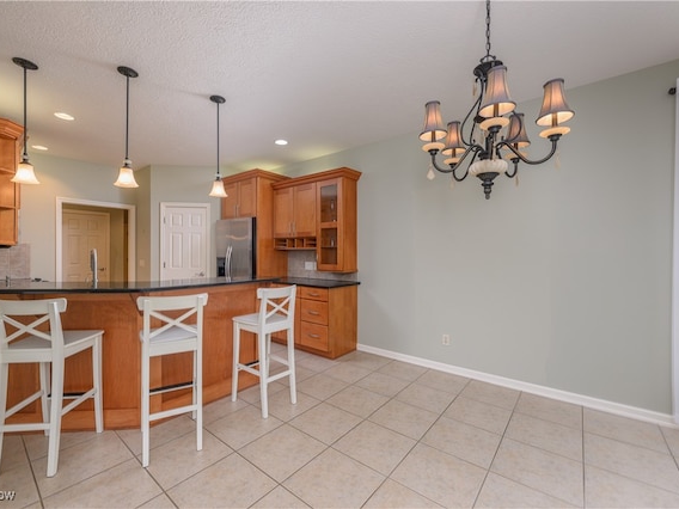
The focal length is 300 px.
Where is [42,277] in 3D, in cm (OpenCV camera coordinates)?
(-438, 34, 425)

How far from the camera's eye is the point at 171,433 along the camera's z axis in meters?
2.11

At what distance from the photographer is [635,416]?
245 centimetres

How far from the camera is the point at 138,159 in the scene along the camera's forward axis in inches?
182

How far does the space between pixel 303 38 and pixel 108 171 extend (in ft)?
15.4

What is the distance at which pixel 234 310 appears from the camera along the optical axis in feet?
9.06

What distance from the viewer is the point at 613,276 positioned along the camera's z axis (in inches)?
100.0

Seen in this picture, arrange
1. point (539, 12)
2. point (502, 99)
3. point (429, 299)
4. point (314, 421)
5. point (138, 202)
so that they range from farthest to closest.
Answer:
point (138, 202) → point (429, 299) → point (314, 421) → point (539, 12) → point (502, 99)

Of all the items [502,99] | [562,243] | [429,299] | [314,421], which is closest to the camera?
[502,99]

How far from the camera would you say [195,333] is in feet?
6.53

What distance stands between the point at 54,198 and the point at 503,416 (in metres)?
6.33

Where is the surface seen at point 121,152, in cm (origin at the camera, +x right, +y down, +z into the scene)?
(-320, -150, 426)

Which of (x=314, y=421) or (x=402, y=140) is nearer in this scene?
(x=314, y=421)

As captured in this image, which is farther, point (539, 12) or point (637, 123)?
point (637, 123)

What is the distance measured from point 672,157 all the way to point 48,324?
15.7 ft

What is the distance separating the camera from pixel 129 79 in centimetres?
246

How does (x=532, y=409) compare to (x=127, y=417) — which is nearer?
(x=127, y=417)

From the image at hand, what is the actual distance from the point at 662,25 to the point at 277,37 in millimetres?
2499

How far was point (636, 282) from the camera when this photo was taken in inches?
96.9

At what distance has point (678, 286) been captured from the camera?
228 cm

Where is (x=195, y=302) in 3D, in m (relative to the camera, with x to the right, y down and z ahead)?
(-0.97, 0.32, 1.96)

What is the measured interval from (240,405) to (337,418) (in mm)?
848

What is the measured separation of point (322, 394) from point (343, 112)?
2.82 m
